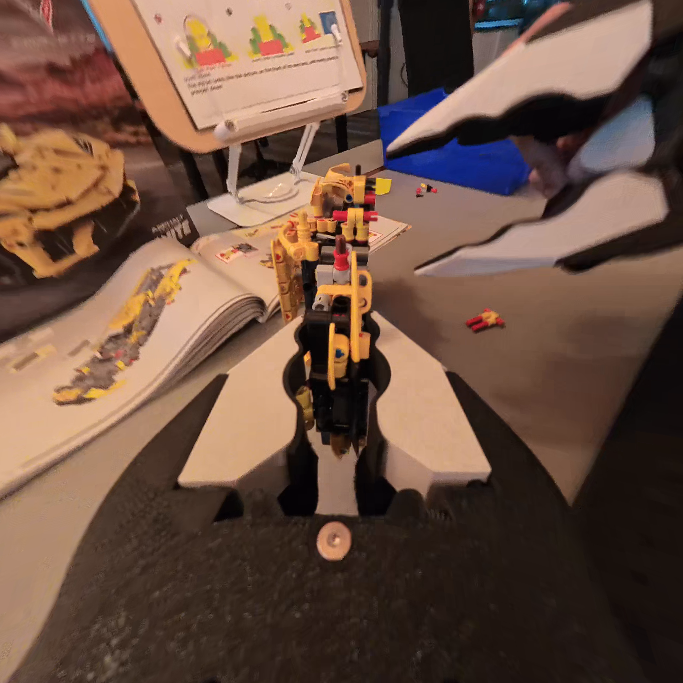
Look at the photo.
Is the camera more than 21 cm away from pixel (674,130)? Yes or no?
no
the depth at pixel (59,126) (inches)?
approx. 11.5 in
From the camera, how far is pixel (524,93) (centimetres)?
approx. 12.0 cm
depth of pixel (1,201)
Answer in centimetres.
approx. 27.8 cm
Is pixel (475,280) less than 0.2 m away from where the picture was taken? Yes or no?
no
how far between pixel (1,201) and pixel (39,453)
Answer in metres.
approx. 0.251 m
